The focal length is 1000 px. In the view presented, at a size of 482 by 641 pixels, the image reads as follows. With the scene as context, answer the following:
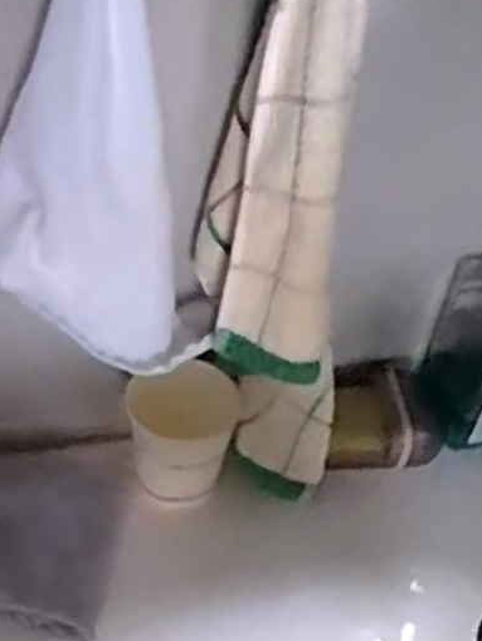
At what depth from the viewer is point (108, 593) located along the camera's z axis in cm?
59.7

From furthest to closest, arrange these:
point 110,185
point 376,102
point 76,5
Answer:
point 376,102, point 110,185, point 76,5

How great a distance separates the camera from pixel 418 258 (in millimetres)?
654

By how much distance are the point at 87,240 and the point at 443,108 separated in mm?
218

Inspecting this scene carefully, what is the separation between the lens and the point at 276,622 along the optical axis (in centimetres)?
62.6

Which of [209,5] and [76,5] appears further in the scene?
[209,5]

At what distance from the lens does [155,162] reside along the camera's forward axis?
1.656 feet

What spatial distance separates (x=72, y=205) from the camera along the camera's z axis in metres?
0.499

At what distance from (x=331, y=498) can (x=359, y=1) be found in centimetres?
34.1

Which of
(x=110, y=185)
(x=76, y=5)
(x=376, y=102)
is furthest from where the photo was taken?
(x=376, y=102)

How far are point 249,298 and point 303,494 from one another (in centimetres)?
17.5

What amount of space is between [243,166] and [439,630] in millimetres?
320

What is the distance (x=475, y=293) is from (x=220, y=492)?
222mm

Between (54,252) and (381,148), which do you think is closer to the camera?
(54,252)

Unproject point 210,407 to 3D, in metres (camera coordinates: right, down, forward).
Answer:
(-0.021, 0.059, 0.672)

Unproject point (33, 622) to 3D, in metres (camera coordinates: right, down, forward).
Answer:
(-0.121, 0.177, 0.569)

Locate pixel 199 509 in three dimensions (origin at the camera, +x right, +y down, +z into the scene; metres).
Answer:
(-0.027, 0.124, 0.647)

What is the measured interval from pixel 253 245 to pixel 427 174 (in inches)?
5.24

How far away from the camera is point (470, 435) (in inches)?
28.01

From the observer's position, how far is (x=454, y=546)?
664mm

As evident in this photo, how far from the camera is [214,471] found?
652mm

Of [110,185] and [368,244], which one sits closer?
[110,185]

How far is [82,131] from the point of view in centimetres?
47.5
